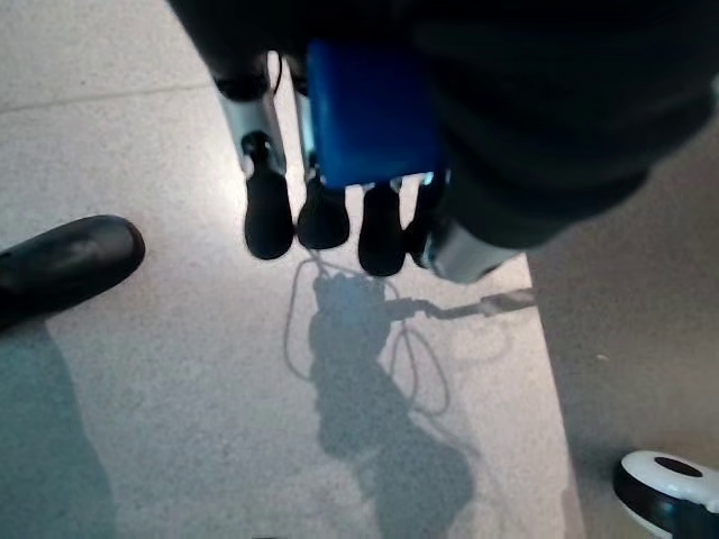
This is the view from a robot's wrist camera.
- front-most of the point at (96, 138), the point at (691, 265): the point at (96, 138)
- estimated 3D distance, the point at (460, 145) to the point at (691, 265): 56 cm
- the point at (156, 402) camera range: 35 cm
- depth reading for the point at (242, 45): 8 cm
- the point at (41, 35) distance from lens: 35 cm
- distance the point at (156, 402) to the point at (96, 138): 27 cm
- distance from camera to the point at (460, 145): 8 cm
